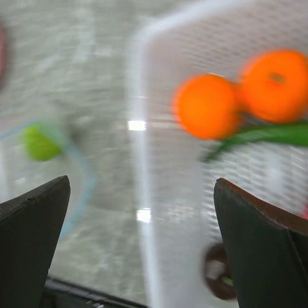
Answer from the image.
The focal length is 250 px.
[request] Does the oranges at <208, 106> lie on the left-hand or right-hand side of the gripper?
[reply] Right, judging by the image.
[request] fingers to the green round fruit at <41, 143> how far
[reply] approx 33 cm
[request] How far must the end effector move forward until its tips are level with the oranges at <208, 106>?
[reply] Still 13 cm.
